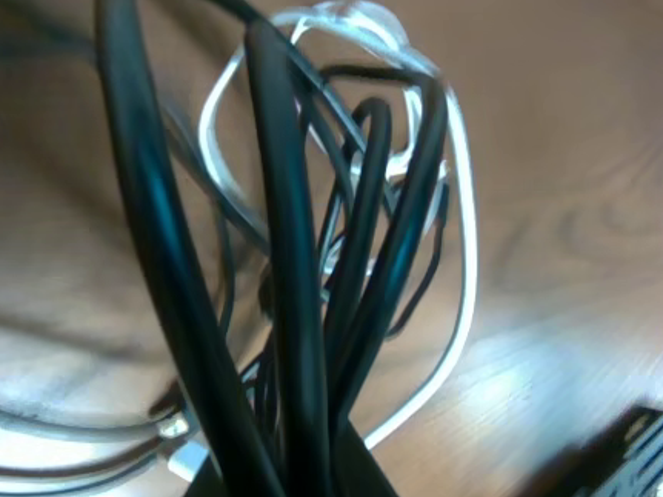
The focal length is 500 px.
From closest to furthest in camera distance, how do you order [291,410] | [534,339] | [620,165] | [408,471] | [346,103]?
1. [291,410]
2. [346,103]
3. [408,471]
4. [534,339]
5. [620,165]

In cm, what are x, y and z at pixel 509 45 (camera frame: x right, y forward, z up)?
(12.4, 36.4, 14.3)

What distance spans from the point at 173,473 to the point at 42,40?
17.7cm

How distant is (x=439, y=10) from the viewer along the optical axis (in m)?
0.315

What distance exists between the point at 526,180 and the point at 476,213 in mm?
67

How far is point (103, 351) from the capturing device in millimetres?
186

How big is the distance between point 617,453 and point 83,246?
17.94 inches

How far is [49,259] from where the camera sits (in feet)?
0.571

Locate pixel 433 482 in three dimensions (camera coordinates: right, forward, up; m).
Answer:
(0.062, 0.308, -0.144)

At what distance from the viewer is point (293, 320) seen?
62 mm

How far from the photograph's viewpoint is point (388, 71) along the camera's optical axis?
27.6cm

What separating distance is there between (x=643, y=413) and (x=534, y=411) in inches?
7.67

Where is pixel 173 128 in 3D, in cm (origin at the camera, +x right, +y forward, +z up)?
(-6.7, 20.6, 5.0)

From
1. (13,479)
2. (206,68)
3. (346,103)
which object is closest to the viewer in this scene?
(13,479)

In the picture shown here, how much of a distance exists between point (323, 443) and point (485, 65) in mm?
333

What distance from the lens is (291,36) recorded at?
247 millimetres

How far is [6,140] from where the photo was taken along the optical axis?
0.165 m

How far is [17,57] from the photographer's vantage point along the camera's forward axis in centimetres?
16.8

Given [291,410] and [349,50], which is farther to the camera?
[349,50]

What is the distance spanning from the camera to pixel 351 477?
6.6 centimetres

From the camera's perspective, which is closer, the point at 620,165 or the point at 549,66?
the point at 549,66

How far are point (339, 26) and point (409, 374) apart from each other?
0.197m

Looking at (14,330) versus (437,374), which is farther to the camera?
(437,374)
